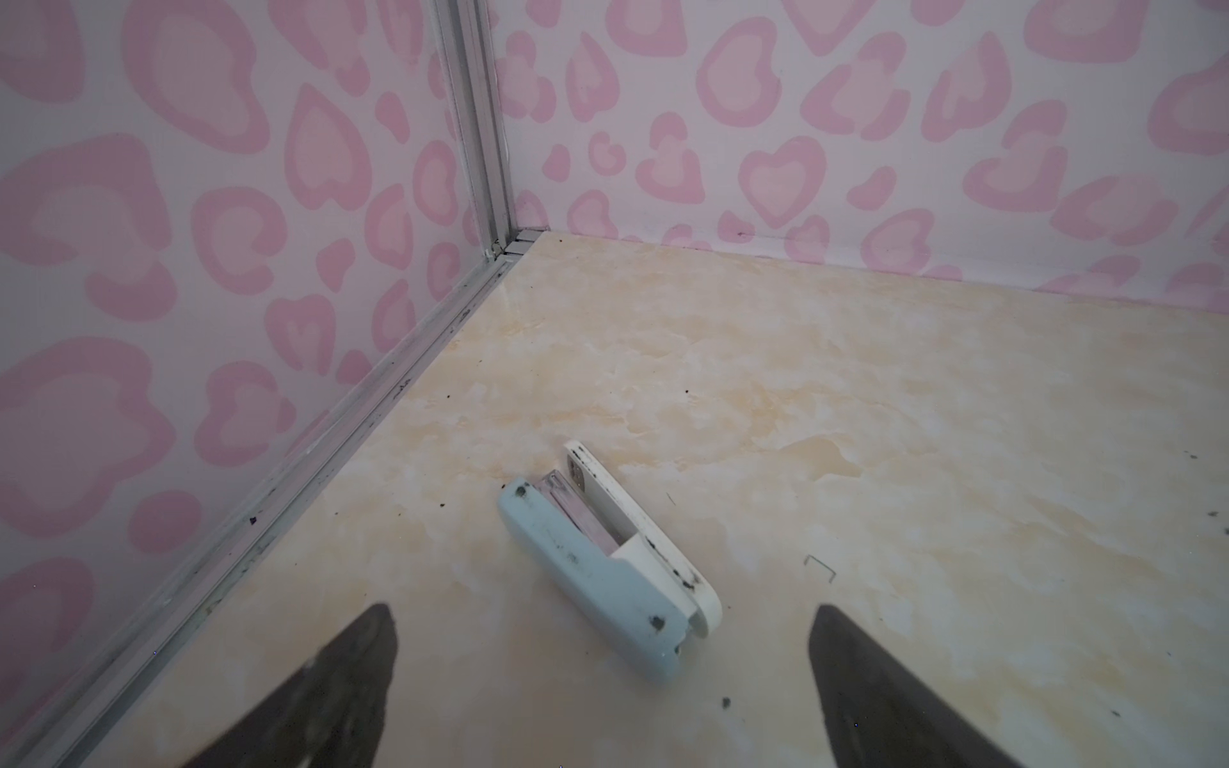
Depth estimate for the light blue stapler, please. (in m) Approximately 0.186 m.
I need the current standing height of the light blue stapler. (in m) It stands 0.030 m high.
